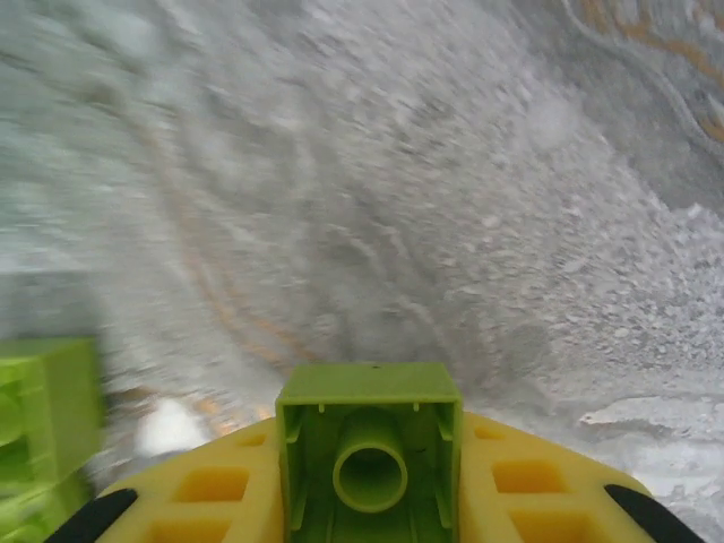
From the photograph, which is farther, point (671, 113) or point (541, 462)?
point (671, 113)

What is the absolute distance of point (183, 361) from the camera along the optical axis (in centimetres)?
11.9

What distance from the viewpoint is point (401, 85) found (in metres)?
0.11

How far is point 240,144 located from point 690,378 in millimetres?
126

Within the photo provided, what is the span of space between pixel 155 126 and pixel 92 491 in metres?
0.10

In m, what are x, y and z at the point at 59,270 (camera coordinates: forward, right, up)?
(0.120, -0.083, 0.000)

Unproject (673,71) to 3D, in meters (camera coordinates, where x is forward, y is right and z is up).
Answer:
(0.100, 0.071, 0.046)

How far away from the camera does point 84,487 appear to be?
12.4 cm

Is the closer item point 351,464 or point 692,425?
point 351,464

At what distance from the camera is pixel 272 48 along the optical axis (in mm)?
108

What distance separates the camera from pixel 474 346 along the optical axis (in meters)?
0.11

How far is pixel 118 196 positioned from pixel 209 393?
0.06m

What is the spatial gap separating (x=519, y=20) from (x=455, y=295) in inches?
2.62

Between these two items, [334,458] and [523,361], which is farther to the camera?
[523,361]

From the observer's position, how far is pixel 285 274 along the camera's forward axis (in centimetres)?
11.4

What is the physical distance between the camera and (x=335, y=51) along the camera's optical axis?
0.350 ft

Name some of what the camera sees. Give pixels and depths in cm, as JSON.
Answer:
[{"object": "small lime brick", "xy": [370, 442], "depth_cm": 7.1}]

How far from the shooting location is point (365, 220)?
11.1 centimetres
